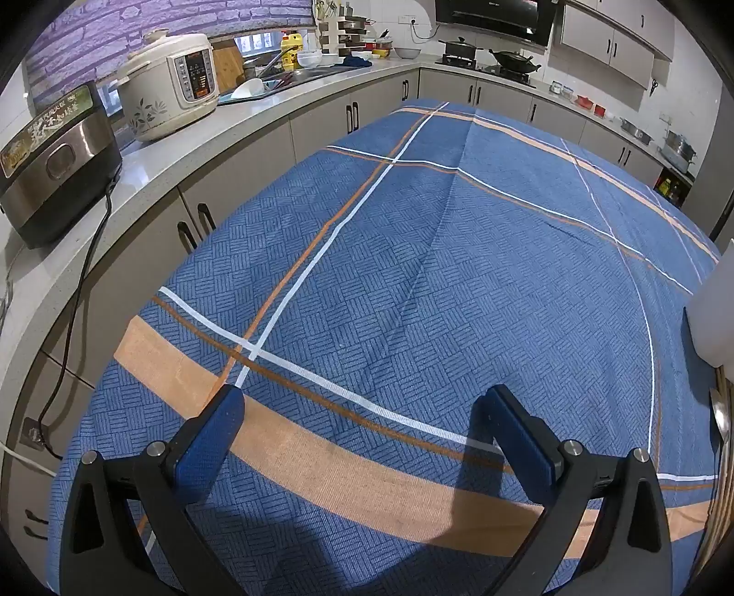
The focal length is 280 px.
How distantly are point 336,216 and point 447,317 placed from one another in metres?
0.099

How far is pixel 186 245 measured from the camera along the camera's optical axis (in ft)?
1.481

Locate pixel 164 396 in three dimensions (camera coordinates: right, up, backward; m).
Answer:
(-0.095, -0.043, -0.103)

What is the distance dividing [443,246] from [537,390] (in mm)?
98

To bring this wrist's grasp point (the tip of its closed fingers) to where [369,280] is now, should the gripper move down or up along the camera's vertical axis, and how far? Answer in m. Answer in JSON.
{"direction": "up", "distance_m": 0.048}

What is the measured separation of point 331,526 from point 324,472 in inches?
0.88

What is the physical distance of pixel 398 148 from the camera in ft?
0.823

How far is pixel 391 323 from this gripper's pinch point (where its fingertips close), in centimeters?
2.9

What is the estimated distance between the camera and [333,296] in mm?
141

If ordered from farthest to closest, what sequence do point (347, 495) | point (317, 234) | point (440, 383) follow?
point (317, 234) > point (440, 383) > point (347, 495)

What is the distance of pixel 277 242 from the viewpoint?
0.163 meters

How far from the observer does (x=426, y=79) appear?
143.6 cm

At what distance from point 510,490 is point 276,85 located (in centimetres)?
111.9

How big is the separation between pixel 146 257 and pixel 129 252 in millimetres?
40

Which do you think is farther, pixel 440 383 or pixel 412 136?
pixel 412 136

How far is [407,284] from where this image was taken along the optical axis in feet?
0.480

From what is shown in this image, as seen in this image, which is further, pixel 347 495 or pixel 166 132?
pixel 166 132

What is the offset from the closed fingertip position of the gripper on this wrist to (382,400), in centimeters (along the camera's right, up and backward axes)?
(0.7, -0.4, 1.9)

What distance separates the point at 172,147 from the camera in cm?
40.7

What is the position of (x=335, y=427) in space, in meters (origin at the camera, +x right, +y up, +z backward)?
(-0.012, -0.048, -0.105)

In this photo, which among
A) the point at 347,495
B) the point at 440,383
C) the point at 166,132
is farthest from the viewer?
the point at 166,132

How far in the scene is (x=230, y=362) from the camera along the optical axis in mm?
117

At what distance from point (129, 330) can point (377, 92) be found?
1.296m

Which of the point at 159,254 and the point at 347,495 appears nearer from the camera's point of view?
the point at 347,495

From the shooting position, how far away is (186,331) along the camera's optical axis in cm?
12.3

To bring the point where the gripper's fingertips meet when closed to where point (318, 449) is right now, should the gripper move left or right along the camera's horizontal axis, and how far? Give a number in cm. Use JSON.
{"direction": "left", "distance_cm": 1.8}

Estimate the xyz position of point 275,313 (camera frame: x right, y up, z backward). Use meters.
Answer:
(-0.044, -0.004, -0.134)
